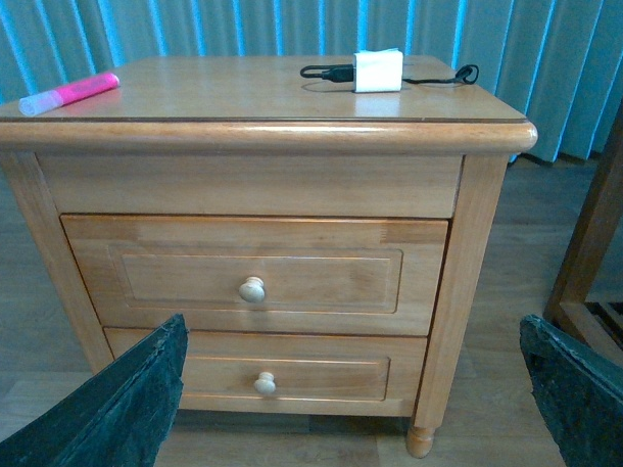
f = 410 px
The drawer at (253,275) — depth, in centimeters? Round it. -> 41 centimeters
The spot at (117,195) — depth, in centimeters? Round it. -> 38 centimeters
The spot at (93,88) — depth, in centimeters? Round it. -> 41 centimeters
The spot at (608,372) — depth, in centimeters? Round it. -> 8 centimeters
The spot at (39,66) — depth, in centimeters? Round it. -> 131 centimeters
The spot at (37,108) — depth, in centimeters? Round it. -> 36 centimeters
